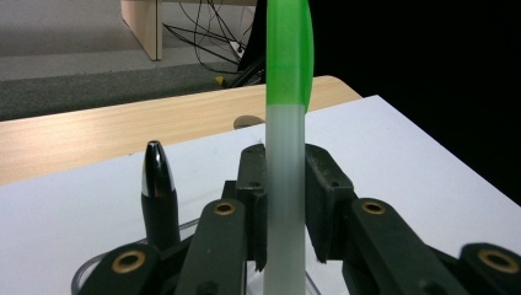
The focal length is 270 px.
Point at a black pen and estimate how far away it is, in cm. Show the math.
Pixel: (157, 187)
Endpoints: (142, 197), (176, 193)
Size in the image = √((176 − 142)² + (197 − 193)²) = 34 px
Physical size ≈ 1.0 cm
Distance from the camera = focal length × physical size ÷ size in the image = 270 × 1.0 ÷ 34 = 7.9 cm
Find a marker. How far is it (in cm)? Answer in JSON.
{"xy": [290, 32], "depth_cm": 9.2}
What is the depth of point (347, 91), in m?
0.491
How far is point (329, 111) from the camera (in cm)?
39.0
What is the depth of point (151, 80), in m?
1.468
